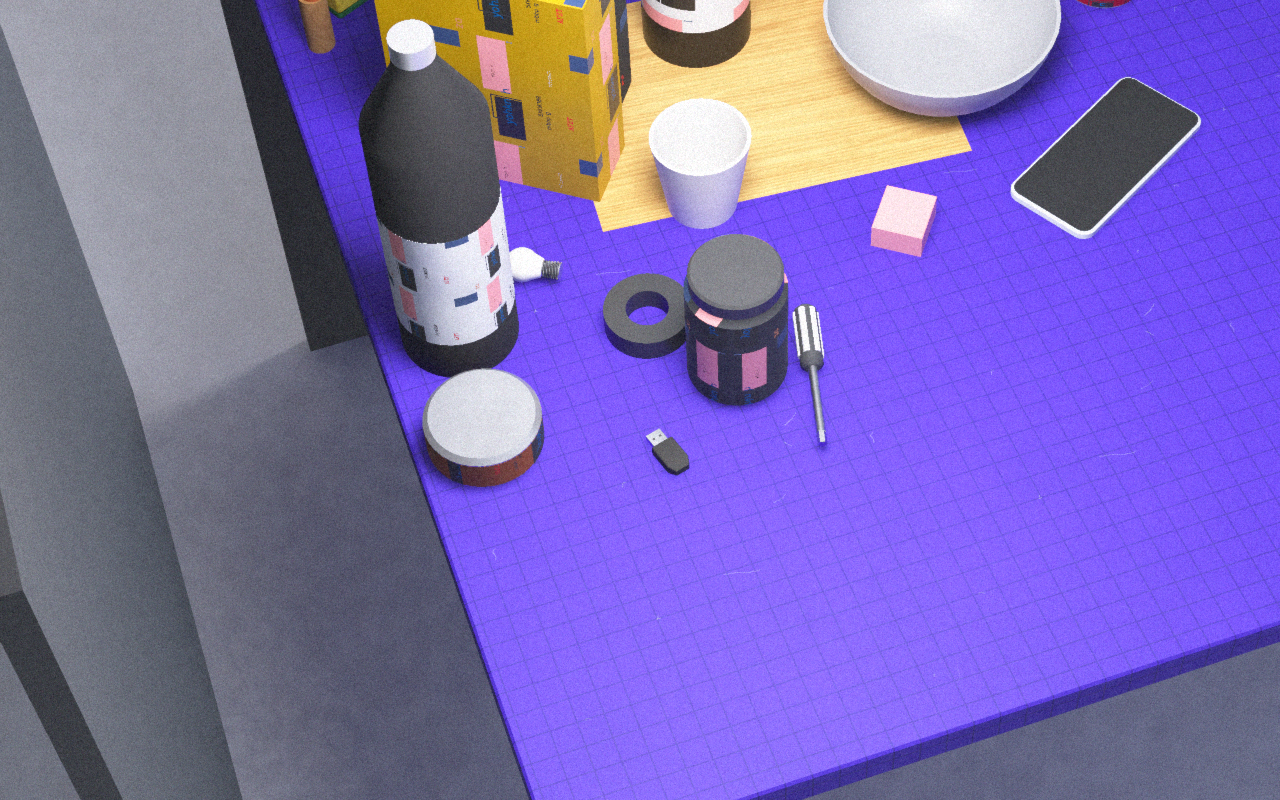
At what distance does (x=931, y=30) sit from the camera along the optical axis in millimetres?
1979

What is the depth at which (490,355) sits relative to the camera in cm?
179.5

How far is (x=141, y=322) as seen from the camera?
3014 mm

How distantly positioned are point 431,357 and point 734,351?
22.9 centimetres

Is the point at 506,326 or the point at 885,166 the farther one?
the point at 885,166

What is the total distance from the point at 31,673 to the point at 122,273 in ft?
6.280

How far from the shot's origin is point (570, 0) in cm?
173.0

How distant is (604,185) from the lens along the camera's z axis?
1.895 m

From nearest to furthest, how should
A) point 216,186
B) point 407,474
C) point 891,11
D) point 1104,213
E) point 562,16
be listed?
point 562,16, point 1104,213, point 891,11, point 407,474, point 216,186

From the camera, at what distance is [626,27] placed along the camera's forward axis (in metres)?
1.912

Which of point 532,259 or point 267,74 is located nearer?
point 532,259

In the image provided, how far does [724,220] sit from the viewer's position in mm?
1875

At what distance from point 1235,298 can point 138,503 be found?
1069 mm

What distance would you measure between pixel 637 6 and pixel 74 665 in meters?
0.917

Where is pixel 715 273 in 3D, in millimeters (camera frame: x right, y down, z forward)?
(52, -87, 1701)

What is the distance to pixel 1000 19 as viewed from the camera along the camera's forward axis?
1.964 metres

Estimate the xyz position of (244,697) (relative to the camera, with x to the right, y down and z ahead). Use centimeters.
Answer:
(-43.4, 32.7, 270.2)
